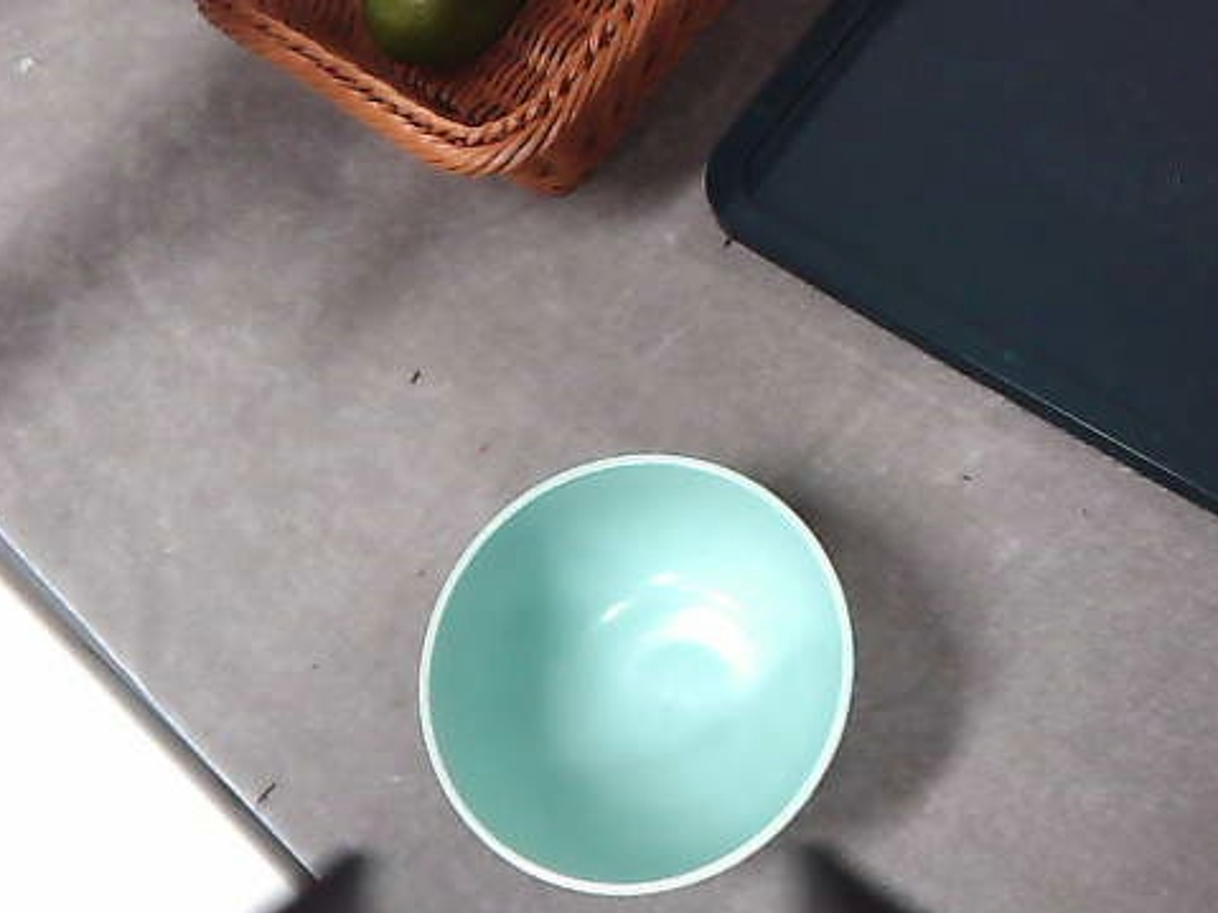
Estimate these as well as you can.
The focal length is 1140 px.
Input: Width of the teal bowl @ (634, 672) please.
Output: About 11.7 cm, judging by the image.
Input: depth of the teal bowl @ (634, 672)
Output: Roughly 35.6 cm from the viewpoint.
